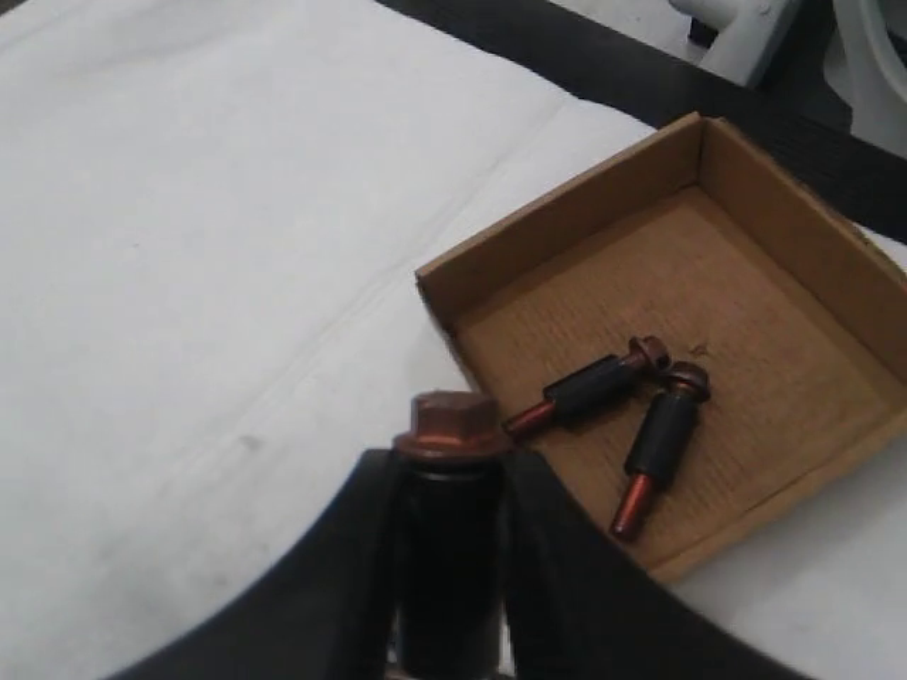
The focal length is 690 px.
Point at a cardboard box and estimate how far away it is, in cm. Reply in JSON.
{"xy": [688, 241], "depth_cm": 33.2}
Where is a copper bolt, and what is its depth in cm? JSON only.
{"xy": [455, 428], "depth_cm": 10.8}
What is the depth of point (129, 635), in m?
0.282
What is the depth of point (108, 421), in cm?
33.3
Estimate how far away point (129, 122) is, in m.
0.438
